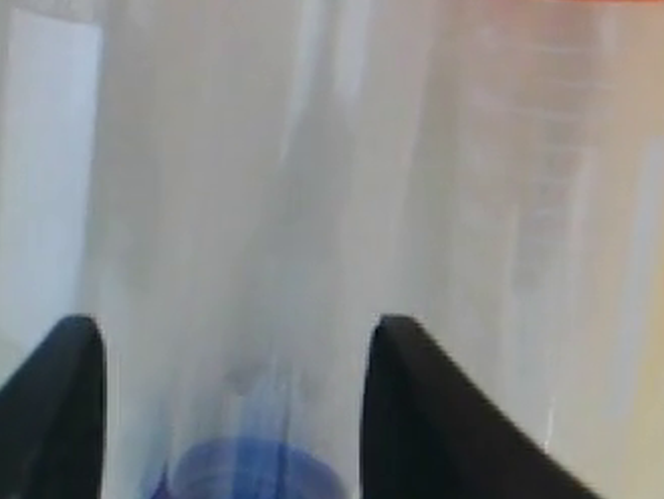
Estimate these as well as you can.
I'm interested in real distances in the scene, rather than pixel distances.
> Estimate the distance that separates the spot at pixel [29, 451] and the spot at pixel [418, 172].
Approximately 8.5 cm.
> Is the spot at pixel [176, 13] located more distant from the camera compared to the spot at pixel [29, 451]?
Yes.
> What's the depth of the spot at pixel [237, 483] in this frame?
Approximately 15.5 cm.
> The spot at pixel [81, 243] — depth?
Approximately 14.8 cm.
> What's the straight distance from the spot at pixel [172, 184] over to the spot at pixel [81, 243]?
Approximately 1.6 cm.
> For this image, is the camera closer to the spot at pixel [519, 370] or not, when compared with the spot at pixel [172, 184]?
No.
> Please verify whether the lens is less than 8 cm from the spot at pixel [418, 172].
No.
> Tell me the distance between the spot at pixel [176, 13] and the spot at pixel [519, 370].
Approximately 8.2 cm.
